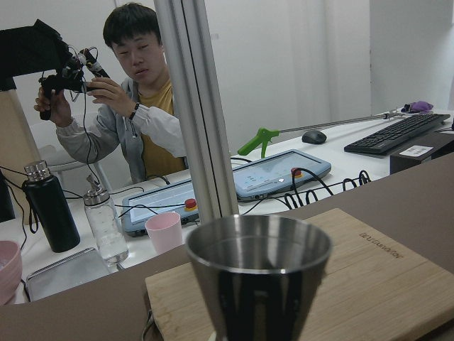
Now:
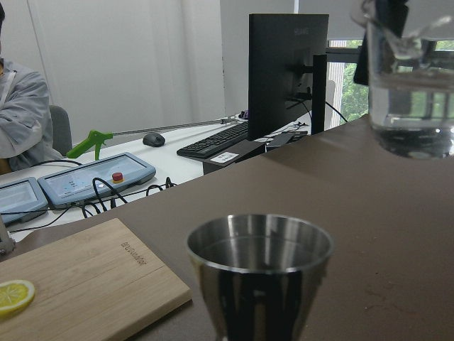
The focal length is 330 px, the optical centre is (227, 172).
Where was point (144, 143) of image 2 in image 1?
[303, 140]
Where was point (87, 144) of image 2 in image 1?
[257, 141]
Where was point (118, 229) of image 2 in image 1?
[346, 219]
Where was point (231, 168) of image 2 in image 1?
[443, 161]
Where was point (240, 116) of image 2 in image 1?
[403, 110]
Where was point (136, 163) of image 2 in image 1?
[307, 159]
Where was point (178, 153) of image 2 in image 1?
[346, 149]
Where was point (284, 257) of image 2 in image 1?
out of view
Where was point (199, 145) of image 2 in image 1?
[371, 141]
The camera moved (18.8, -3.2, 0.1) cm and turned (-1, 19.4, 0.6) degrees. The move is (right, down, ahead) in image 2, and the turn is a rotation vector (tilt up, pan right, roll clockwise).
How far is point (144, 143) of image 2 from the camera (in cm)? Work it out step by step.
Same point in image 1: (303, 140)
Lens distortion: small
With the camera's turn undone = (303, 140) rotated by (1, -19.4, -0.6) degrees = (189, 135)
Parallax in x = 189 - 144 = 45 px
Pixels from centre = 189 - 227 = -38 px
Depth = (focal length * move right - pixels from centre * move ahead) / parallax = (330 * 18.8 - (-38) * 0.1) / 45 = (6204 - (-3.8)) / 45 = 6207.8 / 45 = 138.0 cm
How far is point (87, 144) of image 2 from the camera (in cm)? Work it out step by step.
Same point in image 1: (257, 141)
Lens distortion: small
With the camera's turn undone = (257, 141) rotated by (1, -19.4, -0.6) degrees = (143, 134)
Parallax in x = 143 - 87 = 56 px
Pixels from centre = 143 - 227 = -84 px
Depth = (focal length * move right - pixels from centre * move ahead) / parallax = (330 * 18.8 - (-84) * 0.1) / 56 = (6204 - (-8.4)) / 56 = 6212.4 / 56 = 110.9 cm
